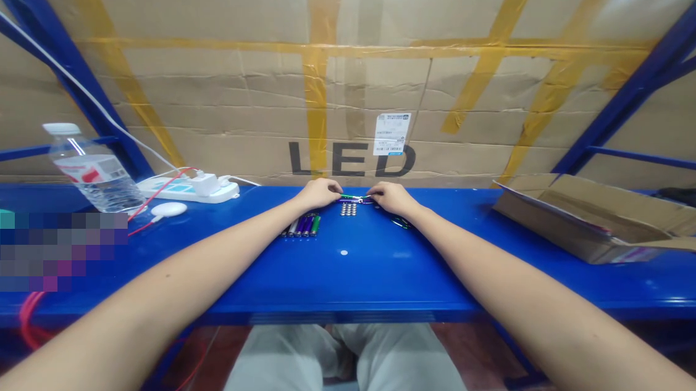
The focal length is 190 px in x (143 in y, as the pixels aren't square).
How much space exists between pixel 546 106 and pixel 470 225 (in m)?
0.395

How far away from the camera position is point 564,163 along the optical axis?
1.814ft

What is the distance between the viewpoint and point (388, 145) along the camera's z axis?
49.1 centimetres

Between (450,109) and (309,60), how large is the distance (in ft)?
1.062

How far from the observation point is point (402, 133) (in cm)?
47.1

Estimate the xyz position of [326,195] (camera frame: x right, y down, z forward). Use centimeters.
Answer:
(-4.5, -0.2, 39.1)

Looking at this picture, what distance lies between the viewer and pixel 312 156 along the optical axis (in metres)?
0.506

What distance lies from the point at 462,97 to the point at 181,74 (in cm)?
57.6

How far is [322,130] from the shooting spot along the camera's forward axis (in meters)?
0.459

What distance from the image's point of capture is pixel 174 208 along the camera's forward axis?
1.250 feet

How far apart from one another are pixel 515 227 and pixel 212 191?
0.660 m

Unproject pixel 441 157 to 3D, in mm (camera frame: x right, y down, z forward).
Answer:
(245, -137, 527)

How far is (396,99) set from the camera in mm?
417

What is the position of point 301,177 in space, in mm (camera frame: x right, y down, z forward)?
(-131, -67, 539)

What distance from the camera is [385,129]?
46.4 cm

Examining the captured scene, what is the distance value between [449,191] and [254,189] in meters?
0.569

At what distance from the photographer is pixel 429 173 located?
1.839 feet

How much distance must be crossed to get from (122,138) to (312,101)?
45.8cm
